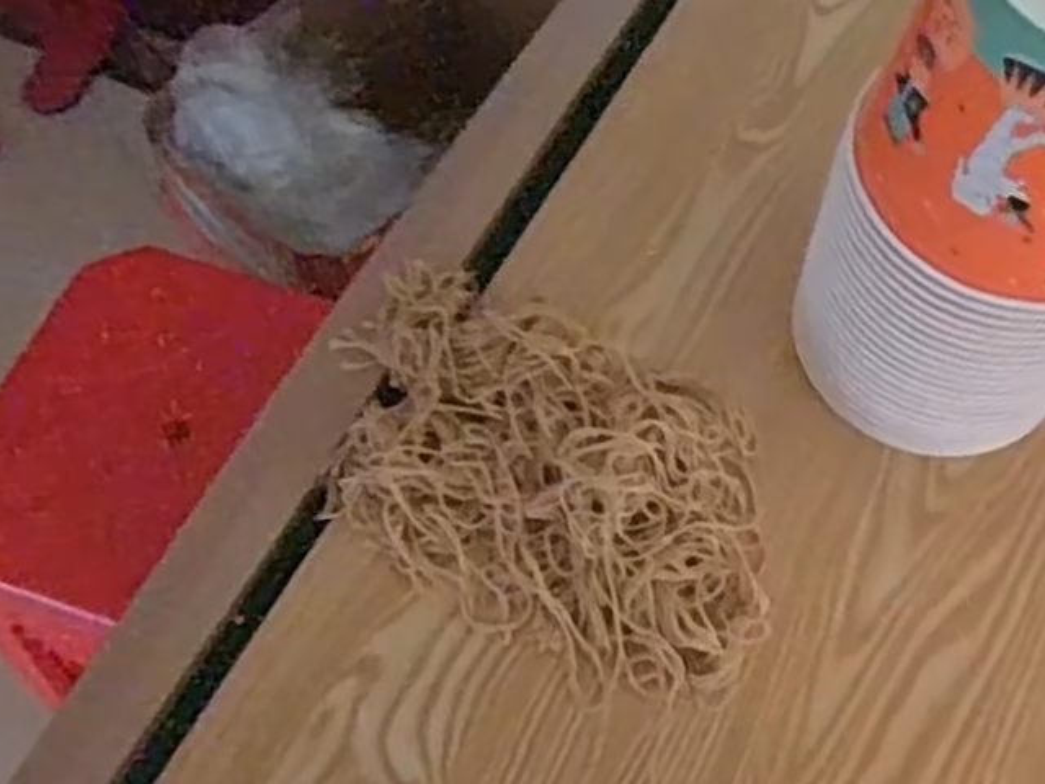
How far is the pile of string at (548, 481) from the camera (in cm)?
61.9
